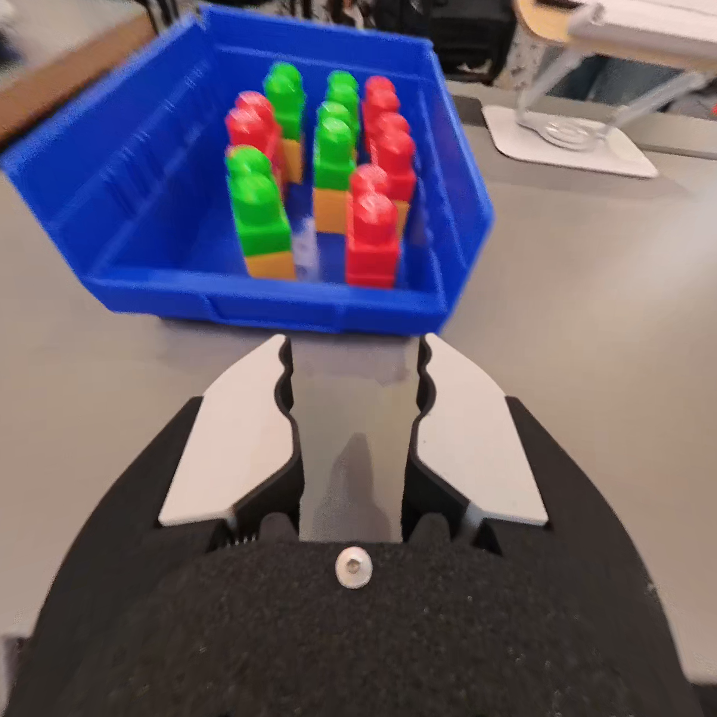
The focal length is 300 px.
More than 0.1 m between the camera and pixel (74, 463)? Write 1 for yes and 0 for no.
1
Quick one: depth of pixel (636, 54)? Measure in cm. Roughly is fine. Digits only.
30
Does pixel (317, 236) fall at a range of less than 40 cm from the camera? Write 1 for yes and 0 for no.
1
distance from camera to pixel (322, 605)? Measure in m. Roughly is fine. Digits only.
0.04
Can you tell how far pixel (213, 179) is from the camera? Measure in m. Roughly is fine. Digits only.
0.29
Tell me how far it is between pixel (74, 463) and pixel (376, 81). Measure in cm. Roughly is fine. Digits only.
37
